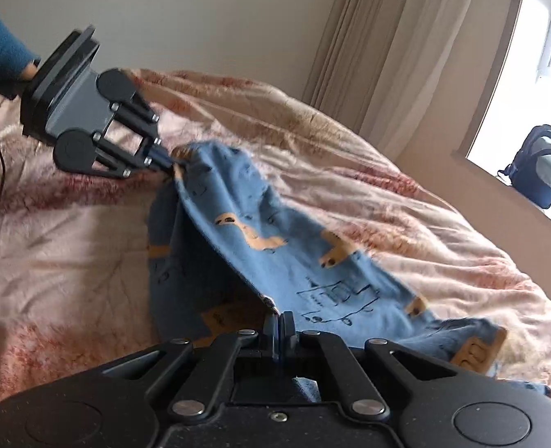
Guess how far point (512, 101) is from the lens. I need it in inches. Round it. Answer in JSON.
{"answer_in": 52}

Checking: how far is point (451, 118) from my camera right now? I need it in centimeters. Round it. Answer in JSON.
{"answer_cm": 151}

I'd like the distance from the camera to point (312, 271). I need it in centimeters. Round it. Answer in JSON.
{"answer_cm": 25}

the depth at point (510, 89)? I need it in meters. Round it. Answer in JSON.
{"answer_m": 1.30}

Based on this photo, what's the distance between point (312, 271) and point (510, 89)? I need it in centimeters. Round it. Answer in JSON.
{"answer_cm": 193}

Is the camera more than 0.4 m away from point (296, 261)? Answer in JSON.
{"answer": false}

